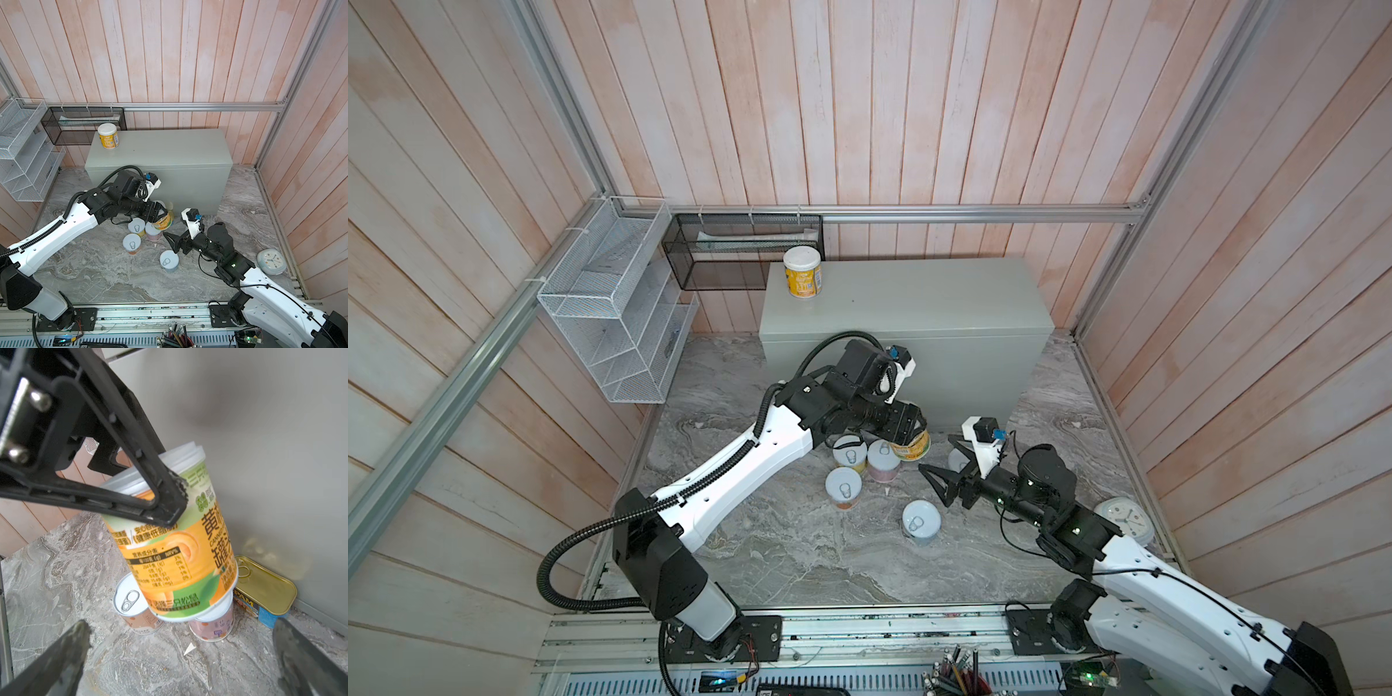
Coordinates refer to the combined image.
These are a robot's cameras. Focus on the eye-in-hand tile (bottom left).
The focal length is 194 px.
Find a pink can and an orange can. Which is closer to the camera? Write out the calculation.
Pink can: at (212, 625), depth: about 25.6 cm
Orange can: at (185, 555), depth: about 10.1 cm
Depths: 10.1 < 25.6
Closer to the camera: orange can
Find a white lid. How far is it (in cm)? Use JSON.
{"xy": [179, 459], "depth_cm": 10.1}
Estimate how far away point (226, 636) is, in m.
0.283
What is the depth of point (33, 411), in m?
0.068
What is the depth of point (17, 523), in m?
0.615
